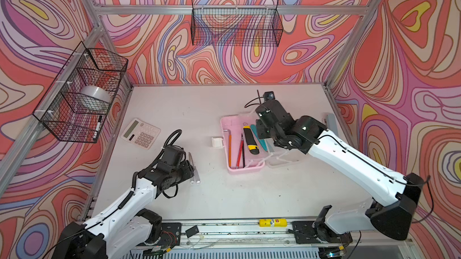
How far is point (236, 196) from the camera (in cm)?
83.9
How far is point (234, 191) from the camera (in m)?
0.851
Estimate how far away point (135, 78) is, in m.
1.236
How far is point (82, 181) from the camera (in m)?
0.838
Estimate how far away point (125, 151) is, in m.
0.962
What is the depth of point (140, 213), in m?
0.655
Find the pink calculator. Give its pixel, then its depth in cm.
(139, 132), 99.9 cm
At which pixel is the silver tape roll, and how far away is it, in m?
(93, 93), 0.750 m
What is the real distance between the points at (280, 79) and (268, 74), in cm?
9.2
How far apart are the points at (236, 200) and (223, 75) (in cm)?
69.3
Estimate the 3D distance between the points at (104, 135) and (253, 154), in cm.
71.7
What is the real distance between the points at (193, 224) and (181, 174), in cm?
20.1
